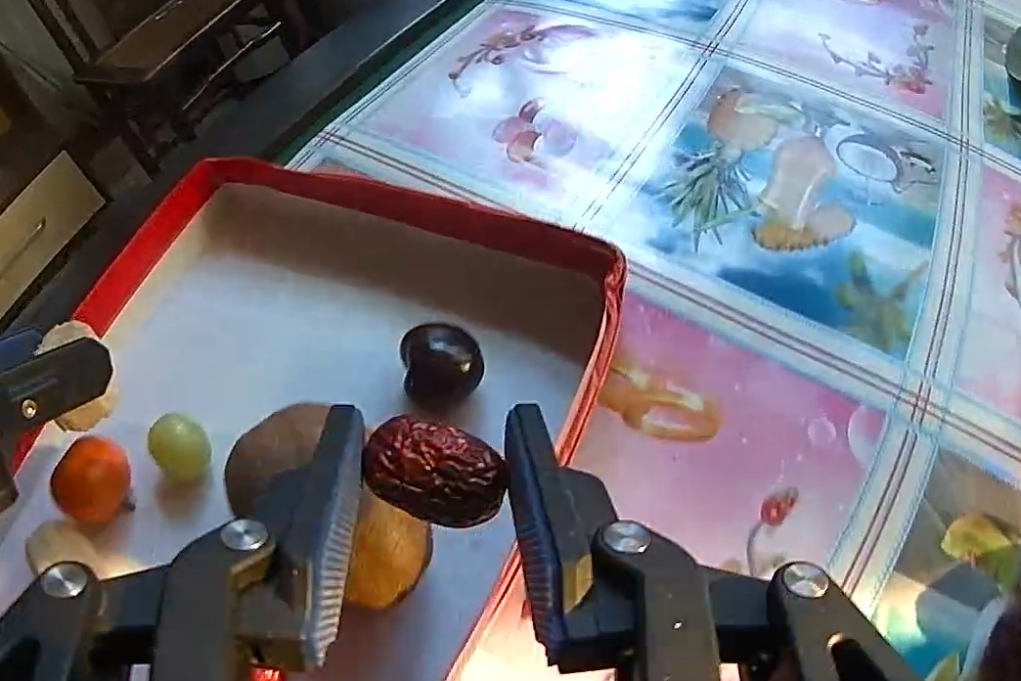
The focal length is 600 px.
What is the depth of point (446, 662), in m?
0.138
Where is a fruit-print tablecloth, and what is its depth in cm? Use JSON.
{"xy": [829, 119], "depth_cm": 22.1}
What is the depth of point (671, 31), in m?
0.284
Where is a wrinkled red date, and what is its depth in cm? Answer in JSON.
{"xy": [435, 472], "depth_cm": 11.0}
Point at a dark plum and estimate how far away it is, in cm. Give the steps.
Pixel: (443, 364)
Edges: (404, 372), (484, 364)
Size in pixels = sqrt((484 - 404)**2 + (372 - 364)**2) = 80 px
Physical size ~ 2.4 cm
Depth = focal length * physical size / size in pixels = 600 * 2.4 / 80 = 18.0 cm
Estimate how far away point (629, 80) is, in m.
0.268
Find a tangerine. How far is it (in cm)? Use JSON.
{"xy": [93, 478], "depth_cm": 17.4}
